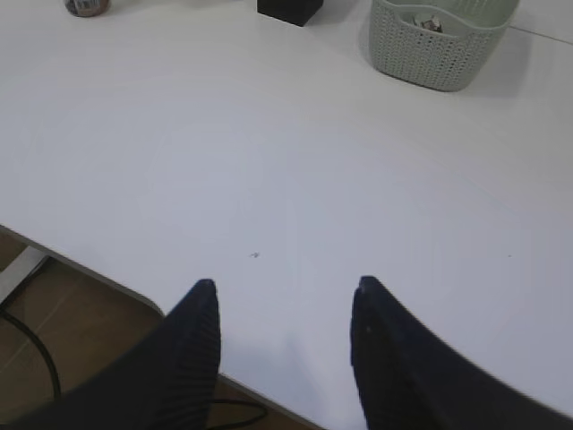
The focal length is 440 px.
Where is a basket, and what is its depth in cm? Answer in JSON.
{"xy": [442, 62], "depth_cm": 49.0}
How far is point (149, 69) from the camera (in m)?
0.527
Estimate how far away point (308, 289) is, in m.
0.357
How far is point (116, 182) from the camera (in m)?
0.418
